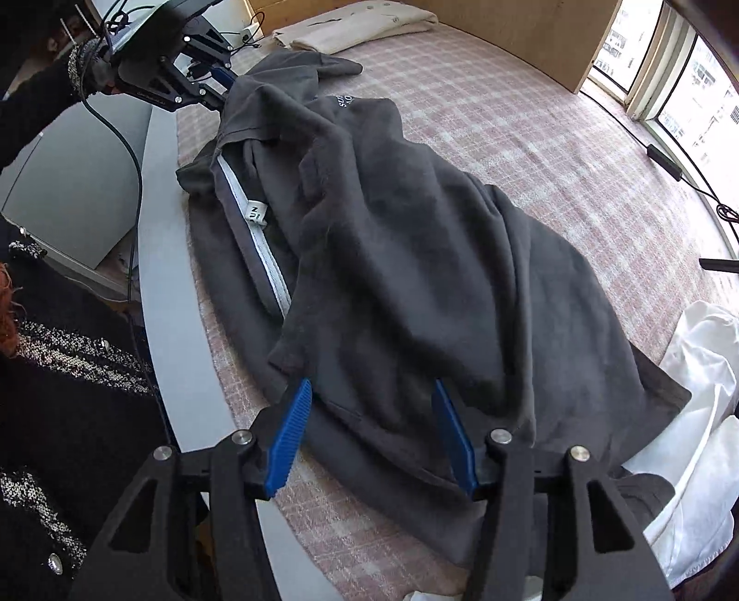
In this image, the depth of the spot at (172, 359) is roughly 0.184 m.
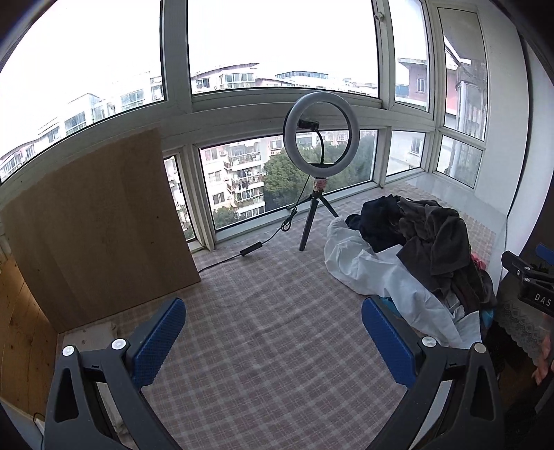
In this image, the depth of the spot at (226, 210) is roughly 0.666 m.
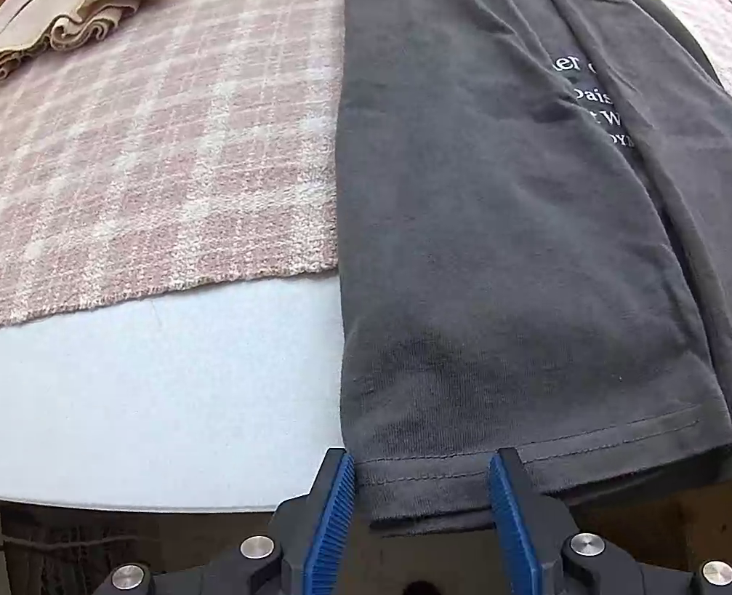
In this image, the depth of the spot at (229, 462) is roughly 0.138 m.
